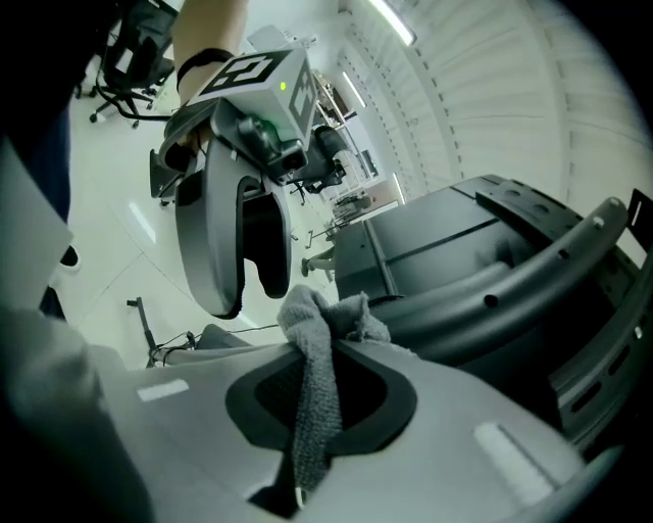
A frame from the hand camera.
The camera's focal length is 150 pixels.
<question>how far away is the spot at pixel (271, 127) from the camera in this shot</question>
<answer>0.094 metres</answer>
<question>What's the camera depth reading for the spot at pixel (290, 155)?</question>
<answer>0.113 metres</answer>
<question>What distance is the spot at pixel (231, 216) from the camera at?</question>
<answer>0.073 metres</answer>
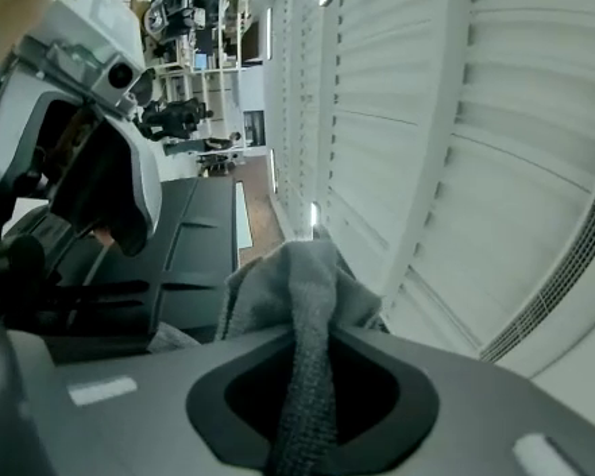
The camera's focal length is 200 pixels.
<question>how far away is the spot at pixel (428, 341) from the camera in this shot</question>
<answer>1.412 metres</answer>
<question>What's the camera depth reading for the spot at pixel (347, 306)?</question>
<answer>0.111 metres</answer>
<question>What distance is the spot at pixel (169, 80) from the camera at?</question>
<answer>3.429 metres</answer>
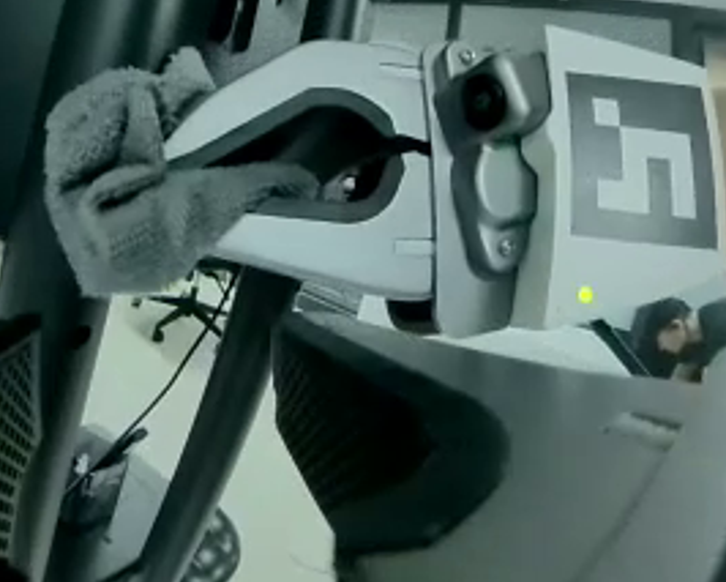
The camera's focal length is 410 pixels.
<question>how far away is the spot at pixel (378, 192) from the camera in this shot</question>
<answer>0.152 metres</answer>
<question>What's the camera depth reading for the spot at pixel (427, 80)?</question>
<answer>0.149 metres</answer>
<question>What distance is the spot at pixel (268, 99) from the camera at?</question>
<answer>0.135 metres</answer>
